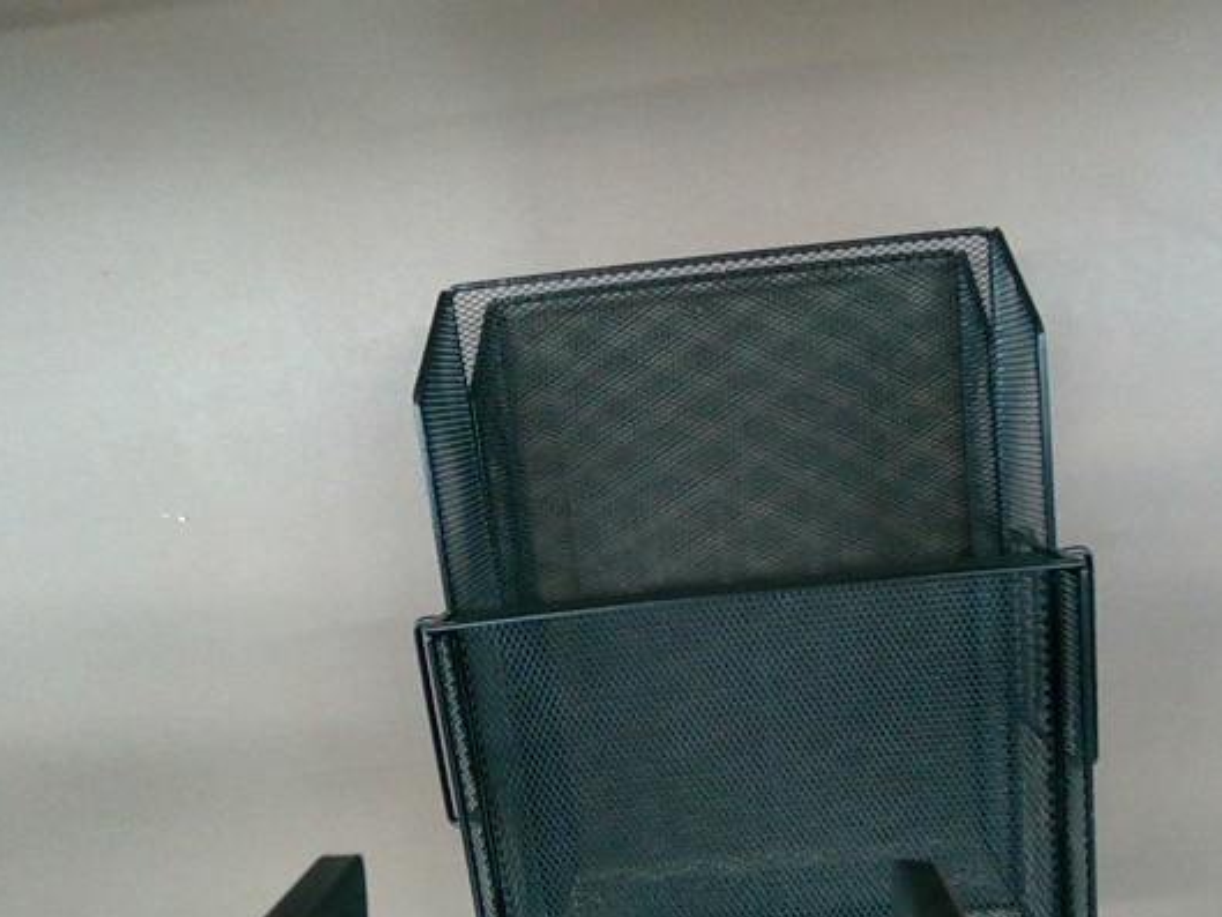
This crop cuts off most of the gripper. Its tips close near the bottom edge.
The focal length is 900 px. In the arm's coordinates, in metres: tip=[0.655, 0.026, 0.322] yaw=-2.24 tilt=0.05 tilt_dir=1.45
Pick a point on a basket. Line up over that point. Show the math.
Basket: pixel (647, 714)
Spot straight below the gripper: (694, 584)
Offset right in the picture ≈ -0.027 m
Offset up in the picture ≈ -0.070 m
Picture right, in the arm's axes = (cos(yaw), sin(yaw)) = (cos(-2.24), sin(-2.24)) = (-0.620, -0.784)
Picture up, in the arm's axes = (-sin(yaw), cos(yaw)) = (0.784, -0.620)
Move = offset right · picture right + offset up · picture up = -0.027 · (-0.620, -0.784) + (-0.070) · (0.784, -0.620) = (-0.038, 0.065) m
New position = tip + move = (0.655, 0.026) + (-0.038, 0.065) = (0.617, 0.091) m
Length of the move = √((-0.038)² + 0.065²) = 0.075 m
Lined up before moving (within 0.02 m)? 0.075 ≥ 0.02, so no
